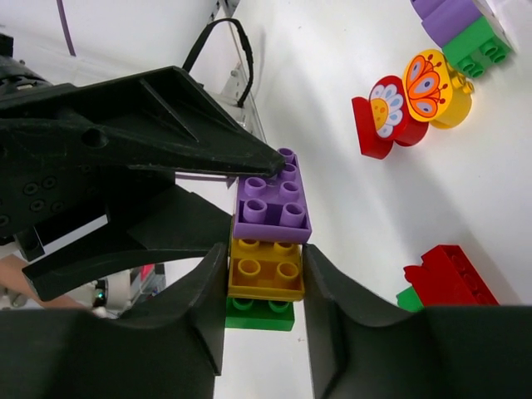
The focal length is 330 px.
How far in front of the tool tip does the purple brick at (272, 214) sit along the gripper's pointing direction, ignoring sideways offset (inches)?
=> About 0.3in.
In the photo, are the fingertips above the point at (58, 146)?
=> No.
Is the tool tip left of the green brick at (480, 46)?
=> Yes.
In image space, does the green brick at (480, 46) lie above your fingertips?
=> Yes.
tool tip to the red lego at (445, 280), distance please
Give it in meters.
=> About 0.169m.
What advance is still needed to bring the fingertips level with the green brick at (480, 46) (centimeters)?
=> About 14.8cm.
